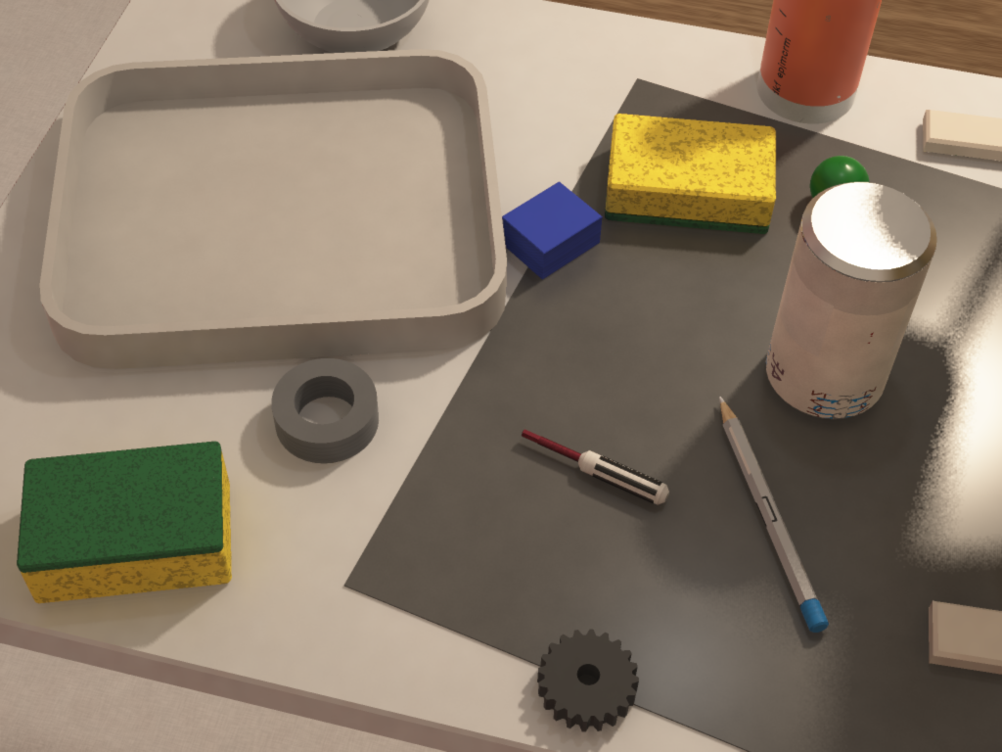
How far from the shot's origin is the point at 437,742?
703 mm

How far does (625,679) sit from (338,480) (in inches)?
7.38

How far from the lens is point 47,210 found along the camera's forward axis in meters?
0.89

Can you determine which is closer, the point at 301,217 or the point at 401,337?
the point at 401,337

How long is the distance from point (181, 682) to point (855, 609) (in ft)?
1.10

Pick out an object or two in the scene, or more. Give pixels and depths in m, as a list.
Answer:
- block (551,229): 0.849 m
- screwdriver (609,471): 0.762 m

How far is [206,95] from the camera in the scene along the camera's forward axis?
94.0 cm

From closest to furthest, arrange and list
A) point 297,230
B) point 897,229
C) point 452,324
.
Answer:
1. point 897,229
2. point 452,324
3. point 297,230

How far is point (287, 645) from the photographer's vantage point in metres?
0.71

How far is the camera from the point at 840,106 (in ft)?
3.07

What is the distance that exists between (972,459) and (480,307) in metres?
0.28

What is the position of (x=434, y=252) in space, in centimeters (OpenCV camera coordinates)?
(-3.9, -7.3, 86.4)

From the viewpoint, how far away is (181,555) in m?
0.70

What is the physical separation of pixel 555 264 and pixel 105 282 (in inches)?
10.26

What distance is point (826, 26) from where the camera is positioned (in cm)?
87.9

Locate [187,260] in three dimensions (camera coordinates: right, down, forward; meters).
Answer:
(-0.183, -0.067, 0.857)

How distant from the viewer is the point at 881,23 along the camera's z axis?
1247 millimetres

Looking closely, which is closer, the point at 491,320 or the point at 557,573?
the point at 557,573
